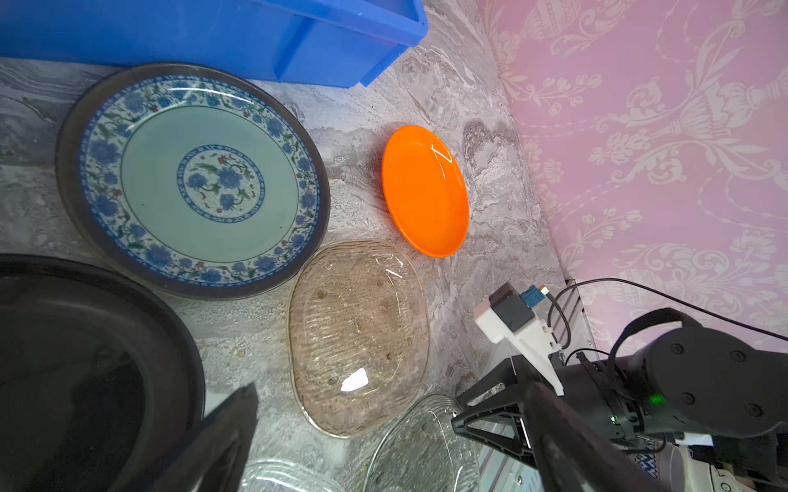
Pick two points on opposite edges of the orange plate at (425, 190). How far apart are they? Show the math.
Physical size ≈ 14.9 cm
Edges: (402, 128), (448, 255)
Size in pixels = √((448 - 402)² + (255 - 128)²) = 135 px
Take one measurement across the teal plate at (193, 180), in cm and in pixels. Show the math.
Physical size ≈ 14.5 cm
Edges: (150, 285), (235, 76)
Size in pixels = √((235 - 150)² + (285 - 76)²) = 226 px
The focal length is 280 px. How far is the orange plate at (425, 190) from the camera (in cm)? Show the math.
Distance from the camera = focal length · physical size / size in pixels = 280 · 14.9 / 135 = 30.9 cm
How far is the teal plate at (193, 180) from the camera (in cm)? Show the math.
Distance from the camera = focal length · physical size / size in pixels = 280 · 14.5 / 226 = 18.0 cm
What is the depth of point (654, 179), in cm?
52.2
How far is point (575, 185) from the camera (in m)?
0.607
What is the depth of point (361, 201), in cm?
28.1
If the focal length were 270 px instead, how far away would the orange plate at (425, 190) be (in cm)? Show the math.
Distance from the camera = focal length · physical size / size in pixels = 270 · 14.9 / 135 = 29.8 cm
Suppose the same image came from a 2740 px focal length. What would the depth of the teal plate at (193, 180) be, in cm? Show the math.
Distance from the camera = focal length · physical size / size in pixels = 2740 · 14.5 / 226 = 175.8 cm
